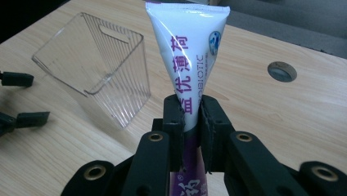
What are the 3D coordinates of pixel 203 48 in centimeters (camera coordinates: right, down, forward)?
(1.4, -2.2, 8.1)

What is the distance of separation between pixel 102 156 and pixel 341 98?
0.383 m

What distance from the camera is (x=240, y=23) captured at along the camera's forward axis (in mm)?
1324

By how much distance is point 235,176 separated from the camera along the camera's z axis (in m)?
0.068

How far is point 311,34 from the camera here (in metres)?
1.230

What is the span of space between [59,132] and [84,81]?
0.088m

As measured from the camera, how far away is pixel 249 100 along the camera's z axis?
28.9cm

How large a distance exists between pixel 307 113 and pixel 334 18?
1.566m

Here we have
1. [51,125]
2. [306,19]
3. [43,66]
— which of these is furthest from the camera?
[306,19]

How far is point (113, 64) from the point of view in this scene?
0.296m

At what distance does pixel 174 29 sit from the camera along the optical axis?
7.9 cm

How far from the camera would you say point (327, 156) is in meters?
0.237

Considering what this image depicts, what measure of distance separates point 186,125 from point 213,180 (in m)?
0.170

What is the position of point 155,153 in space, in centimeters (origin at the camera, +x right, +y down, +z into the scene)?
(-0.6, 1.9, 6.1)

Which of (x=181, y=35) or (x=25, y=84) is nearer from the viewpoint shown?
(x=181, y=35)

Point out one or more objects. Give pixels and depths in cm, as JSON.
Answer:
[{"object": "bin", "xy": [93, 66], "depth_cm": 29.2}, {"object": "small round grommet", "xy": [281, 71], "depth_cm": 32.9}, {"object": "tube", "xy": [188, 53], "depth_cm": 8.1}]

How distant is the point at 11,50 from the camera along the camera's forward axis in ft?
1.242

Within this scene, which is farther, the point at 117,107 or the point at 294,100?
the point at 294,100
